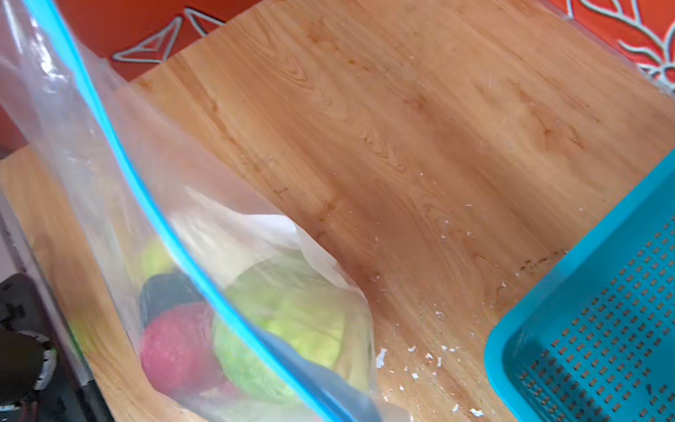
Q: From the camera, how far is point (324, 34)?
A: ~23.2 in
Q: Is point (389, 137) further away from the camera than point (636, 288)? Answer yes or no.
A: yes
Q: Point (556, 415) or point (426, 234), farther from camera?
A: point (426, 234)
Q: Hey, which is nearer the camera, point (303, 163) or point (370, 265)?
A: point (370, 265)
